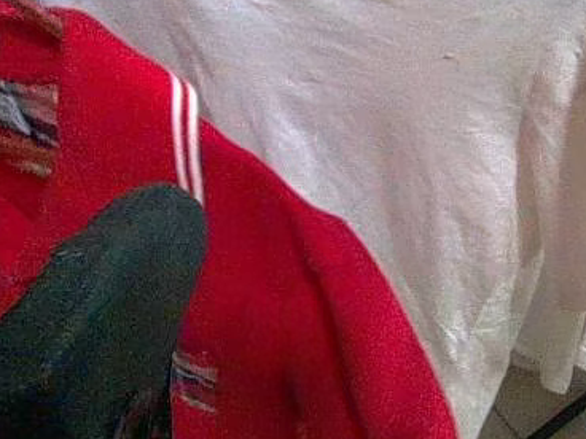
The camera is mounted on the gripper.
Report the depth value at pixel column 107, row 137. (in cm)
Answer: approximately 28.1 cm
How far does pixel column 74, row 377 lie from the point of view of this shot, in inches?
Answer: approximately 2.7 in
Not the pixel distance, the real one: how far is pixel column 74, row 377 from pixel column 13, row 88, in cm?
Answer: approximately 28.1 cm
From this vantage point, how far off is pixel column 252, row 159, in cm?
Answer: approximately 27.9 cm
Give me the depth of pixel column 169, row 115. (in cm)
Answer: approximately 26.7 cm
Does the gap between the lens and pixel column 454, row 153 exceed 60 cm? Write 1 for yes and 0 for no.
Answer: 0
